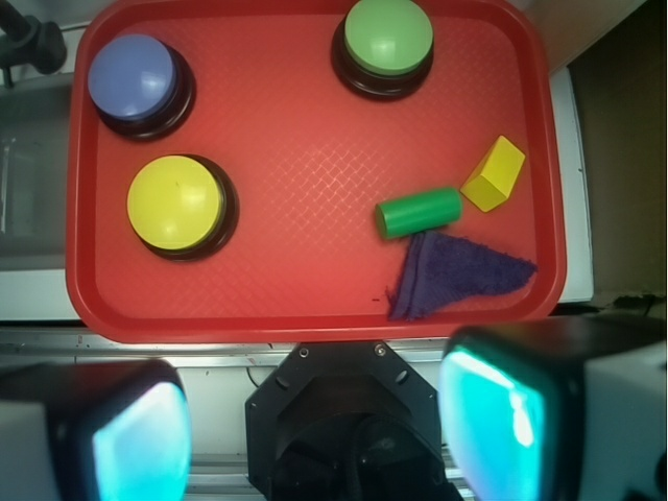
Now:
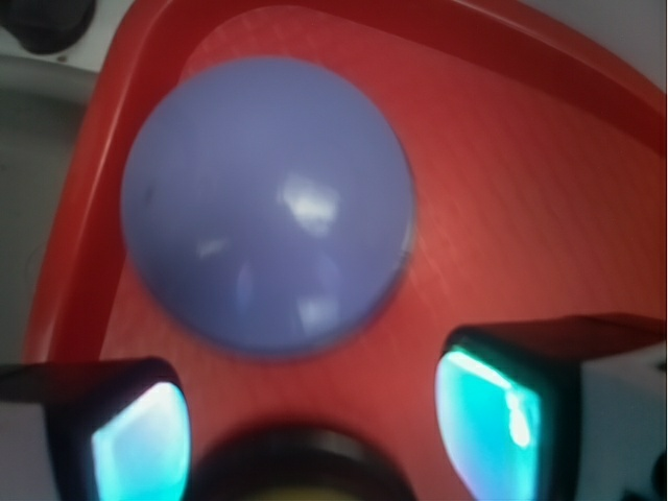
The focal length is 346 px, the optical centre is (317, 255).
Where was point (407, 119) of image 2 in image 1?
[187, 42]
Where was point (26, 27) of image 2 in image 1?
[42, 61]
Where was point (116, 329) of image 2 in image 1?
[101, 149]
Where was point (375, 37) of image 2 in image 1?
[168, 19]
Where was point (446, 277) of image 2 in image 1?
[217, 90]
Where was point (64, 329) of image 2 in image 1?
[81, 143]
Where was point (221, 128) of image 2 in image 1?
[112, 57]
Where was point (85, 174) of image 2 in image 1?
[78, 92]
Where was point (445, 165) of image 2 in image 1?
[205, 52]
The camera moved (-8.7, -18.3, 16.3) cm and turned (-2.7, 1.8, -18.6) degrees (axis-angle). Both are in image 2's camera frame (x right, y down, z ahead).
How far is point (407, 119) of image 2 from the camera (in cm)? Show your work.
Match in image 1: (187, 42)
Lens distortion: too large to triangulate
Depth ≈ 11.7 cm
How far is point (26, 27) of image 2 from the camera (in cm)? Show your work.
Match in image 1: (42, 61)
Lens distortion: too large to triangulate
Depth ≈ 10.4 cm
